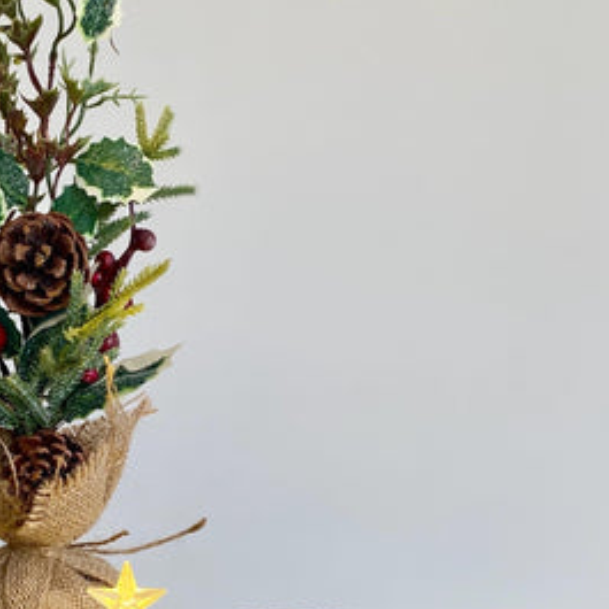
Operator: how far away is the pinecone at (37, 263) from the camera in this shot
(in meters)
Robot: 0.945
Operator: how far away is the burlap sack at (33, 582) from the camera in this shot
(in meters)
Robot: 0.988
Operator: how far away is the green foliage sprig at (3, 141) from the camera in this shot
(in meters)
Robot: 0.996
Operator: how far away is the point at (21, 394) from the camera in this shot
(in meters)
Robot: 0.972
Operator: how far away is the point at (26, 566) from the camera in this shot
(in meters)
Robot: 0.994
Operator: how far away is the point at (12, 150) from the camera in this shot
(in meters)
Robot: 0.995
